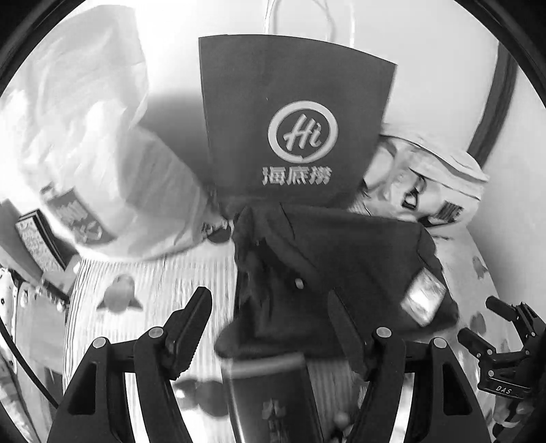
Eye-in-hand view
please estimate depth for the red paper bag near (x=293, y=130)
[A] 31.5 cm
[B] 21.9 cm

[B]

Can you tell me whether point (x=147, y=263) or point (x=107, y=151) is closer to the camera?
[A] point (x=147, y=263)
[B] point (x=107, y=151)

[B]

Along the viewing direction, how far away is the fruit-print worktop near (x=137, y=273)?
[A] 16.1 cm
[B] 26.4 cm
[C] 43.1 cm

[B]

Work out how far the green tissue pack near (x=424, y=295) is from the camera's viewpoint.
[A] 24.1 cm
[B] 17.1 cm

[A]

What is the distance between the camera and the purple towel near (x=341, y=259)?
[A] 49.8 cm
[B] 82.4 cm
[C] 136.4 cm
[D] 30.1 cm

[D]

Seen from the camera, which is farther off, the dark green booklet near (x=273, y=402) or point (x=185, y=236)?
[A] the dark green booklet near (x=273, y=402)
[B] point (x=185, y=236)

[B]

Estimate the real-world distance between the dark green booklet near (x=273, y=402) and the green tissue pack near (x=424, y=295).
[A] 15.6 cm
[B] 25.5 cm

[B]

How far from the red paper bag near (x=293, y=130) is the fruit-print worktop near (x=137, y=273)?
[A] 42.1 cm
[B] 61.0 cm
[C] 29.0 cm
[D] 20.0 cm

[C]

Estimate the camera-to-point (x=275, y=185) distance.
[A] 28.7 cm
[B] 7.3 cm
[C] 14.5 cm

[A]

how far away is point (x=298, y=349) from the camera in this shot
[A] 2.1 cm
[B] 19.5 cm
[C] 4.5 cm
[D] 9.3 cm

[B]

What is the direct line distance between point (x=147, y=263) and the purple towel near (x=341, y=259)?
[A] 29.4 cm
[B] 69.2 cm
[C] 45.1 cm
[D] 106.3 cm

[A]

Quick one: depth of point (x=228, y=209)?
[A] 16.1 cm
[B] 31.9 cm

[B]

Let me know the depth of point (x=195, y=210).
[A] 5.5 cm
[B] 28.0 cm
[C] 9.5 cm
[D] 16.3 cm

[B]

